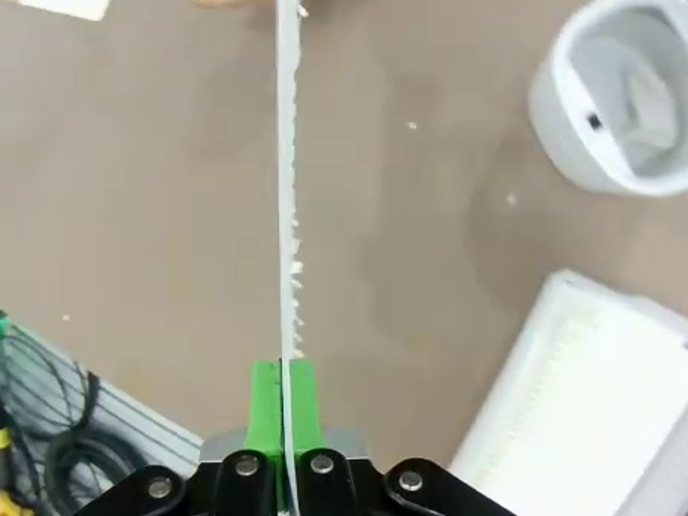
Of the surface at x=396, y=457 and the surface at x=588, y=155, the more remote from the camera is the surface at x=396, y=457.
The depth of the surface at x=102, y=334 minus the depth of the surface at x=558, y=281 comes out to 121 mm.
As the crow flies, the surface at x=111, y=288 to the surface at x=396, y=457 is 342 mm.
The vector from the surface at x=558, y=281 to the surface at x=421, y=322 has a length of 127 mm.
From the viewpoint of this photo, the surface at x=409, y=388 is 491 mm away.
The surface at x=111, y=288 has a depth from the camera of 542 mm.
The distance from the camera to the surface at x=421, y=322 is 481 mm.
From the surface at x=102, y=334 to the surface at x=409, y=388 it is 334 mm.
